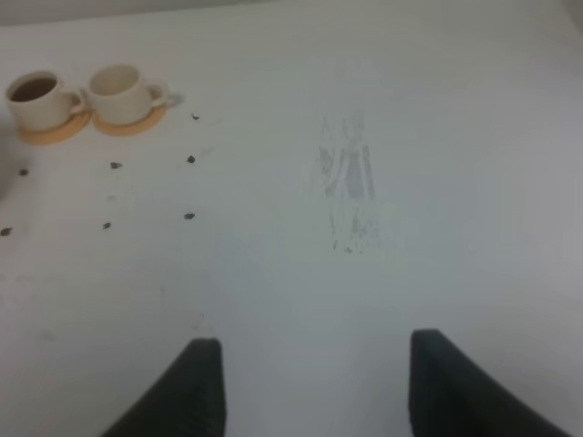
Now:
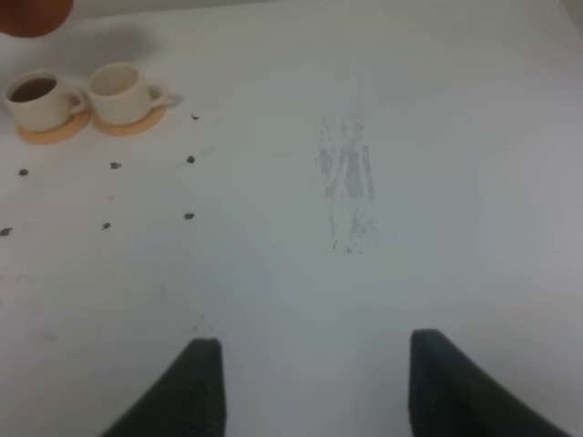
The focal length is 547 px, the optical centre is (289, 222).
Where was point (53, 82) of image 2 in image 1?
[53, 82]
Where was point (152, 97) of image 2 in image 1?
[153, 97]
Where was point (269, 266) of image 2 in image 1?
[269, 266]
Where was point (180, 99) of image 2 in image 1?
[181, 99]
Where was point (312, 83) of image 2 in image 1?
[313, 82]
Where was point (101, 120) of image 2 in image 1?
[101, 120]
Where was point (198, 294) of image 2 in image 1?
[197, 294]
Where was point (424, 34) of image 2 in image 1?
[425, 33]
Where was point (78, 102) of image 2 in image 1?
[78, 102]
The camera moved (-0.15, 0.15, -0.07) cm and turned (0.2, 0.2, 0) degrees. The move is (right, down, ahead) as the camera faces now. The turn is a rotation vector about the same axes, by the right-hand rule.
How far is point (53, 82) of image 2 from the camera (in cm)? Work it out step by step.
Same point in image 1: (53, 82)
Lens distortion: small
Without the rotation = (53, 82) rotated by (-0.2, -0.2, 0) degrees = (51, 84)
Parallax in x = 51 − 53 = -2 px, too small to triangulate
Depth ≈ 55.3 cm
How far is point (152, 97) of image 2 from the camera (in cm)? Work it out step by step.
Same point in image 1: (153, 97)
Lens distortion: small
Without the rotation = (153, 97) rotated by (-0.2, -0.2, 0) degrees = (151, 99)
Parallax in y = 99 − 97 = 2 px, too small to triangulate
Depth ≈ 56.4 cm
